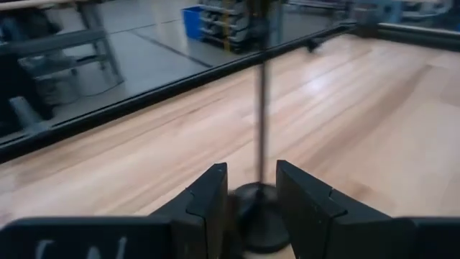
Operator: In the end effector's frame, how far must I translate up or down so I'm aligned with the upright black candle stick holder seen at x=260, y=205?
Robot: down by 80 mm
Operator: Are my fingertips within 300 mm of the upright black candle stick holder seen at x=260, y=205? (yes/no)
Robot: yes
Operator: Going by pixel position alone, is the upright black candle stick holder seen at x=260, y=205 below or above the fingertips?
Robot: below
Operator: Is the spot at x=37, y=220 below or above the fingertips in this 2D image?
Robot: below
